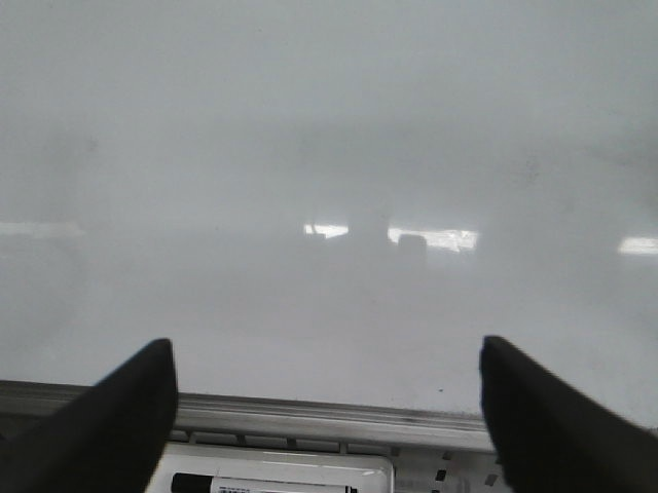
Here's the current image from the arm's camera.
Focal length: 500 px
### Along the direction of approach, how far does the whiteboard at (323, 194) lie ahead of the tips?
15.2cm

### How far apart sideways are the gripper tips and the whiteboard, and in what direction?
0.4cm to the left

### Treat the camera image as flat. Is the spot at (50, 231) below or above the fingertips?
above

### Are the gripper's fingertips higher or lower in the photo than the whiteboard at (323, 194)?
lower

